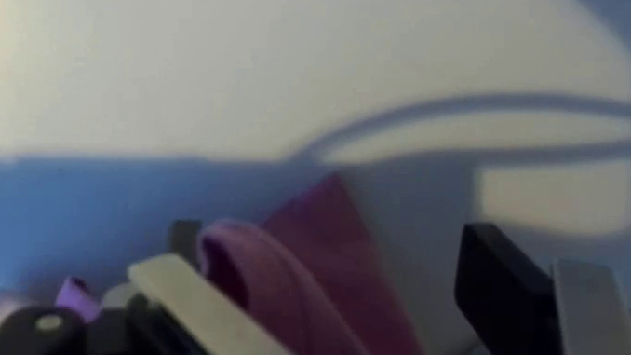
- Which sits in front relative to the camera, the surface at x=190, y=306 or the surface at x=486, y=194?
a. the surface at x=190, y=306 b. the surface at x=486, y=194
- a
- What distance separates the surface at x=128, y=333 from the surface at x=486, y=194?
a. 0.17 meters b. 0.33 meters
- a
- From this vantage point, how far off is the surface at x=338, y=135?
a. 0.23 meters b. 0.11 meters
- a
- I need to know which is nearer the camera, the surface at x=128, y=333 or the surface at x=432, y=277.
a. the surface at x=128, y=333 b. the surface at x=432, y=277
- a
